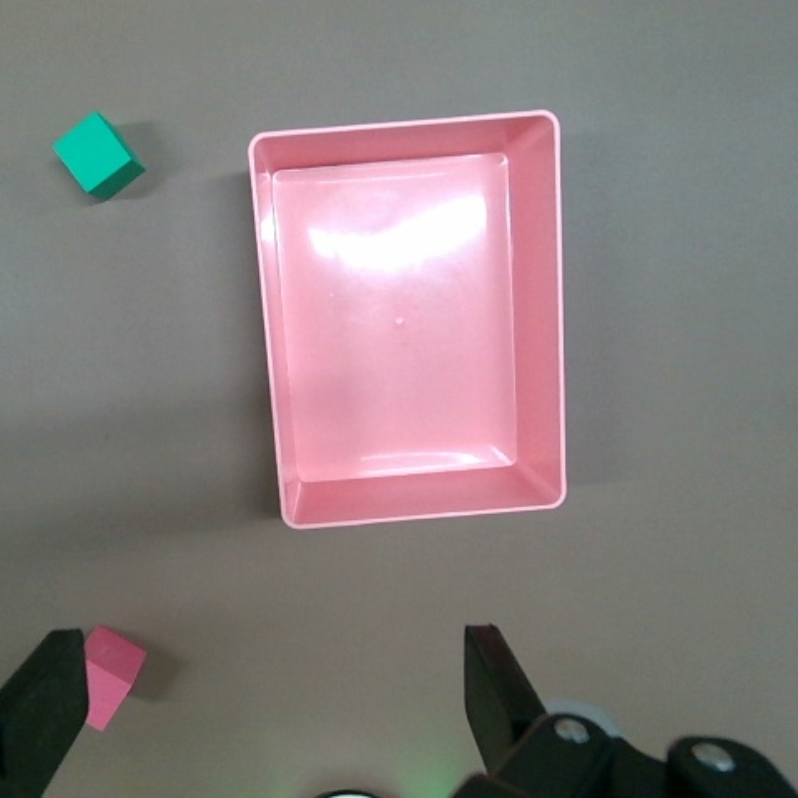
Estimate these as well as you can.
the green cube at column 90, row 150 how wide approximately 53 mm
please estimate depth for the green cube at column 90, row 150 approximately 545 mm
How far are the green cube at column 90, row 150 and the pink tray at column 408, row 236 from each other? approximately 291 mm
